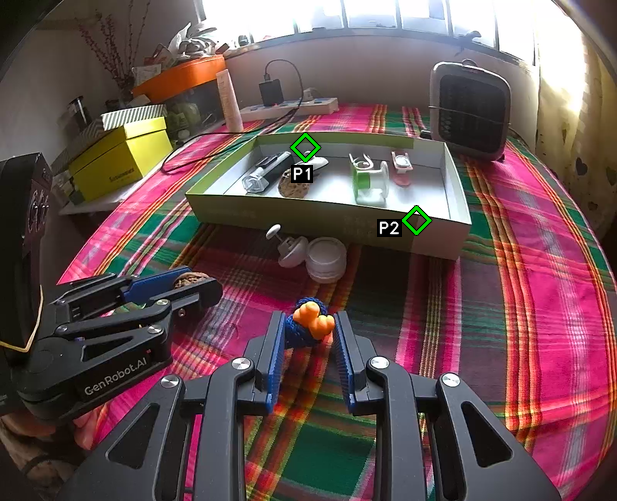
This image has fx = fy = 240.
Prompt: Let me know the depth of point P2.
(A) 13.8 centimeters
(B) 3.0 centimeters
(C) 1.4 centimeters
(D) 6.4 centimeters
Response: A

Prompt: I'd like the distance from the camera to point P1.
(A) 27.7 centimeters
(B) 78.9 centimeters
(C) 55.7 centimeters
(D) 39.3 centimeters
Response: A

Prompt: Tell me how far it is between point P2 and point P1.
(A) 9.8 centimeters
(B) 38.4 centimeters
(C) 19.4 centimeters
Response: C

